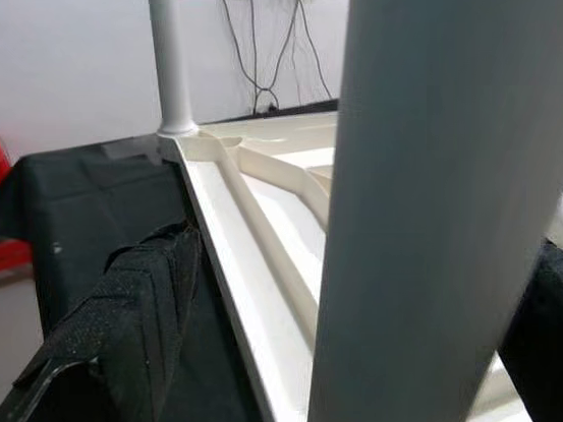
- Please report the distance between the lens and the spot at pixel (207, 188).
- Approximately 407 millimetres.
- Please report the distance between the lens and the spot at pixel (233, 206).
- Approximately 375 millimetres.
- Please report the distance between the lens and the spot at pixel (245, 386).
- Approximately 240 millimetres.
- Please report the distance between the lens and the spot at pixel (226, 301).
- Approximately 286 millimetres.
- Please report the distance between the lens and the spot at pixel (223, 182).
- Approximately 417 millimetres.
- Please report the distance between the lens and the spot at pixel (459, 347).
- Approximately 61 millimetres.
